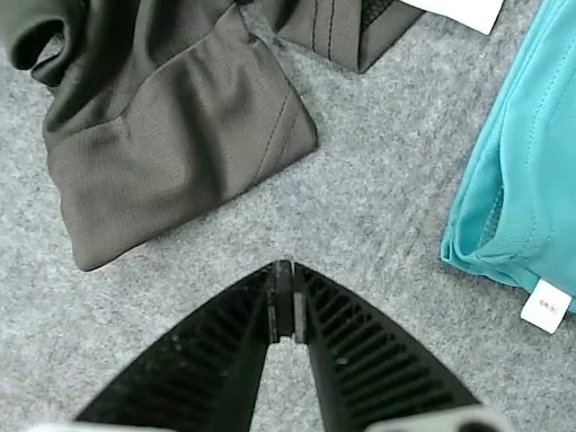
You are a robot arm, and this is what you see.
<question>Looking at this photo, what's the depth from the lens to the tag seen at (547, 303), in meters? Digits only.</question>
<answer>0.186</answer>
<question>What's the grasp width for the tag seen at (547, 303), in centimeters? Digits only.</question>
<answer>1.4</answer>
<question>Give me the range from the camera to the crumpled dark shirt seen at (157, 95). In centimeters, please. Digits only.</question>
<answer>17.9</answer>
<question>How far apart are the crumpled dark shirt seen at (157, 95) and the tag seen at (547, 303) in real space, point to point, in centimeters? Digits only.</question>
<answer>15.7</answer>
